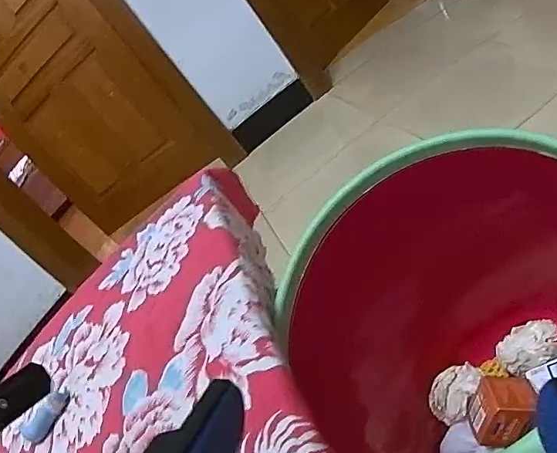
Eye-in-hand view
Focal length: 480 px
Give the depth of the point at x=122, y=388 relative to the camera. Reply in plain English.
The point at x=122, y=388 sits 13.1in from the camera.
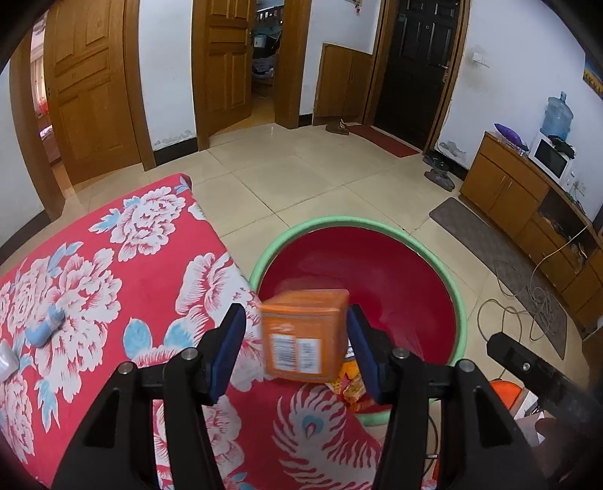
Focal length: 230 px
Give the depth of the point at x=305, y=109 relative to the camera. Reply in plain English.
The point at x=305, y=109 sits 76.3in from the camera.
